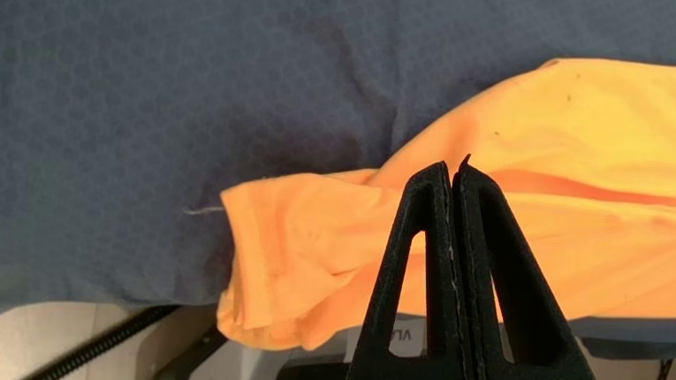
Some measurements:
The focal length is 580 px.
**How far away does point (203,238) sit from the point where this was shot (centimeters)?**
28.8 cm.

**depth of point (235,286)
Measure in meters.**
0.249 m.

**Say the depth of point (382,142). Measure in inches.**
11.6 in.

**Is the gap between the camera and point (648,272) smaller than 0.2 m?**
No.

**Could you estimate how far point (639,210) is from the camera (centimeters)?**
33.6 cm.

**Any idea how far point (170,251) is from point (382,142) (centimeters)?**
11.8 cm.

